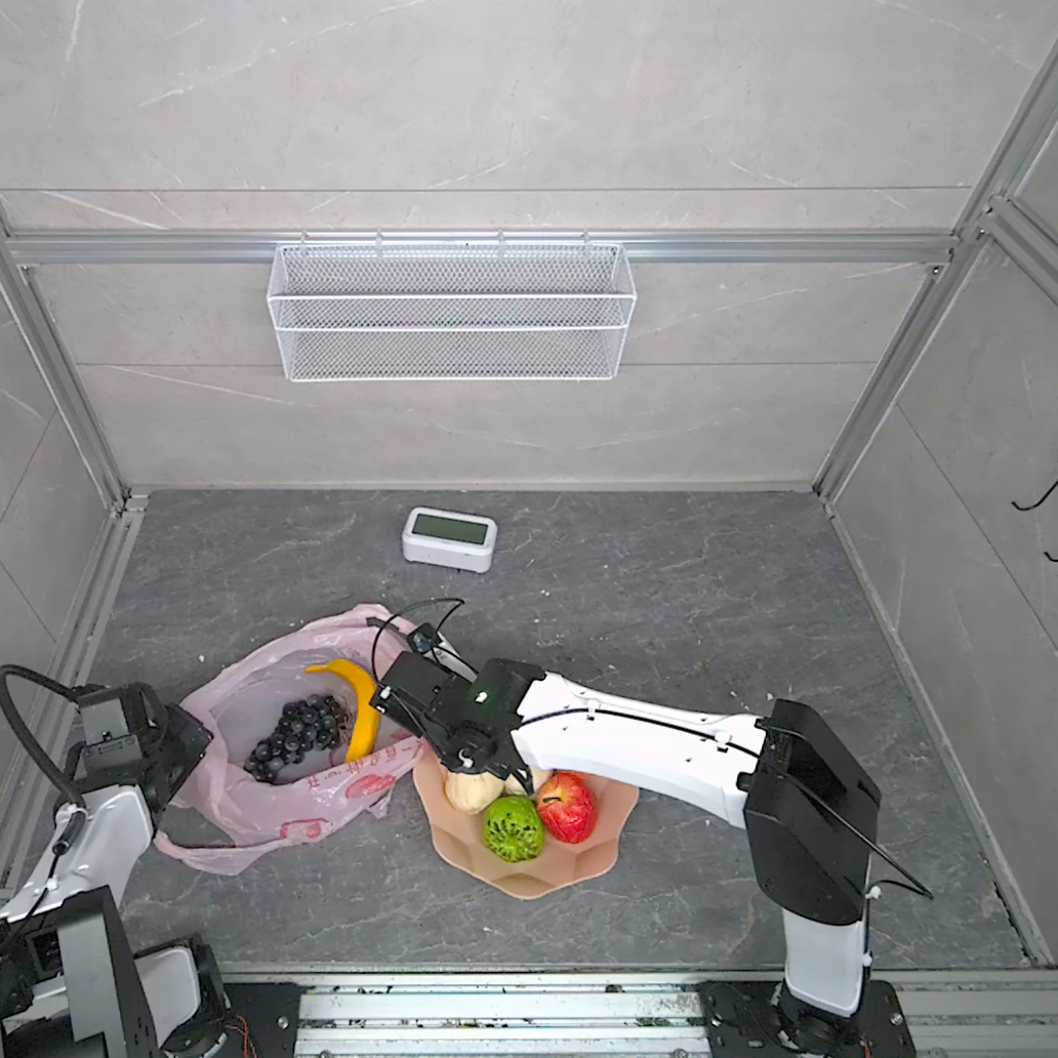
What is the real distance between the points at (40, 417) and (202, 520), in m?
0.27
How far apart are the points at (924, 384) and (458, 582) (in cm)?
71.5
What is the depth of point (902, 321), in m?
1.04
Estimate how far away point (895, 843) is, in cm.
86.8
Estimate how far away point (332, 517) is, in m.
1.20
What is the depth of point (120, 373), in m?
1.09
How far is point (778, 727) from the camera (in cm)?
49.5
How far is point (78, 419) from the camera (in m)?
1.12
